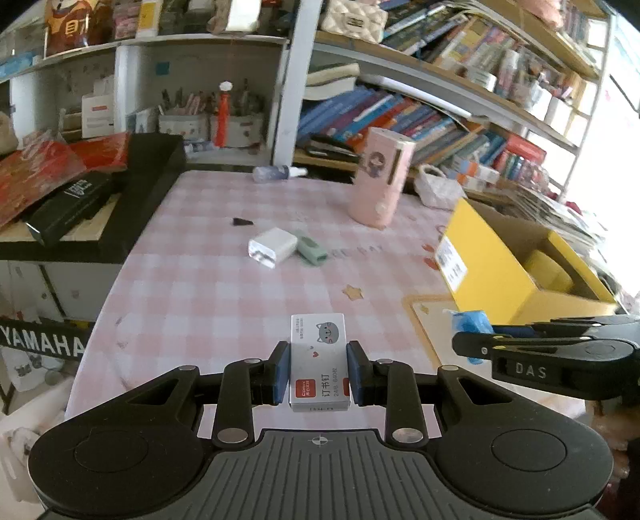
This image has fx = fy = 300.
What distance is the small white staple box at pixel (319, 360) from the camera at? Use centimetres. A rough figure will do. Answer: 13 centimetres
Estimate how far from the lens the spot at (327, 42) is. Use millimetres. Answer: 510 millimetres
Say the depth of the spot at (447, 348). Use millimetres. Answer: 328 millimetres
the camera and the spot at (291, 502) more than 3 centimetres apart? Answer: yes
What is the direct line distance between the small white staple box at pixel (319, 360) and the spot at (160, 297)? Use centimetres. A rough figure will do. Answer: 24 centimetres
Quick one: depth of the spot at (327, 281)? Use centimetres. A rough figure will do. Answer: 38 centimetres
